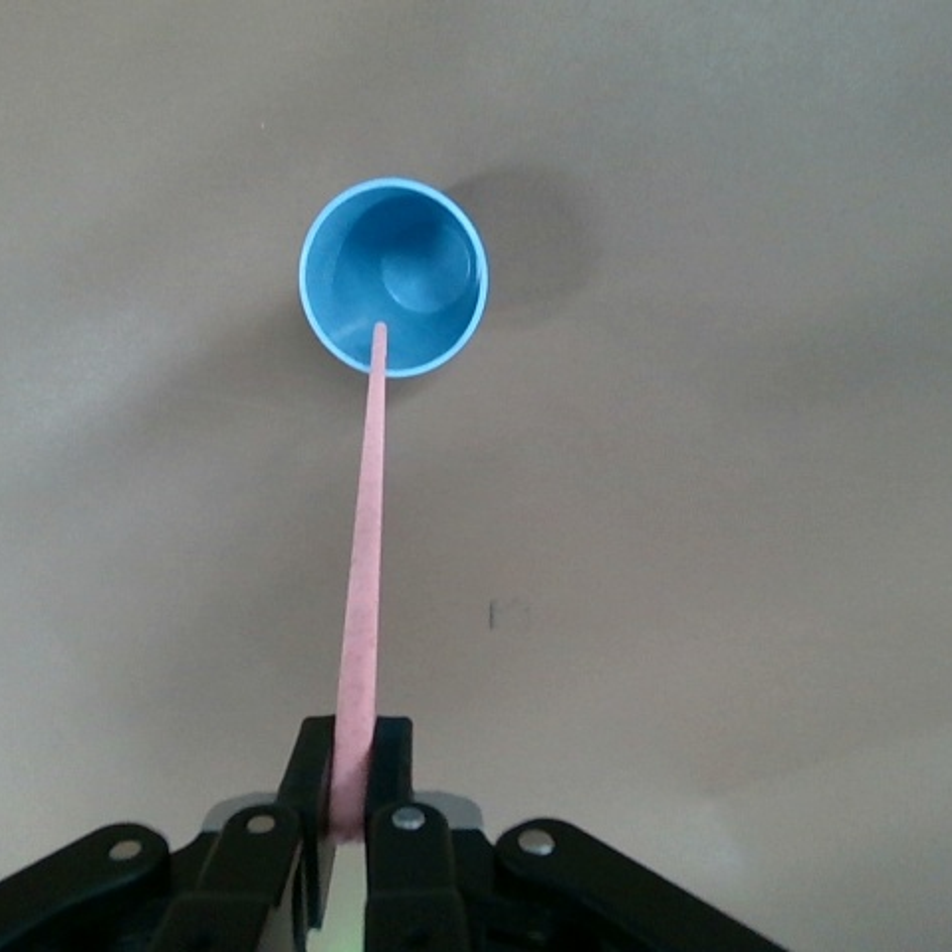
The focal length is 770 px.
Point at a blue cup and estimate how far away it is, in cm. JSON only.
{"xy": [393, 256], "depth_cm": 38.5}
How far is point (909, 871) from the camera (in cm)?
47.7
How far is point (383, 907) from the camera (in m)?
0.09
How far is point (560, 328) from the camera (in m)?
0.41
